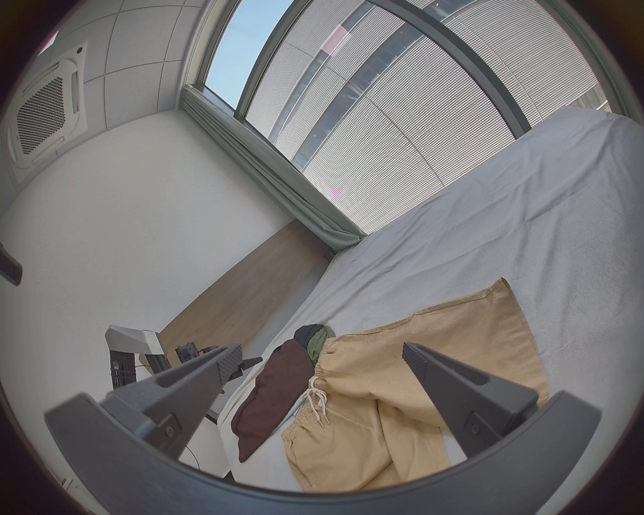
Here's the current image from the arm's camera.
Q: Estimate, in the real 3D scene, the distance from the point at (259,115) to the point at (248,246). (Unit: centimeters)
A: ~120.7 cm
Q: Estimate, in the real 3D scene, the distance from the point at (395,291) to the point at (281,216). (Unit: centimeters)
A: ~118.9 cm
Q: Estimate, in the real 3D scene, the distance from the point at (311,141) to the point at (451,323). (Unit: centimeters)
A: ~140.4 cm
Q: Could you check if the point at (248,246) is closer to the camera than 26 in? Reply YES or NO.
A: NO
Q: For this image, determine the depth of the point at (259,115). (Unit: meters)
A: ~1.240 m
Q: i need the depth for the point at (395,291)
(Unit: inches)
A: ~19.8 in
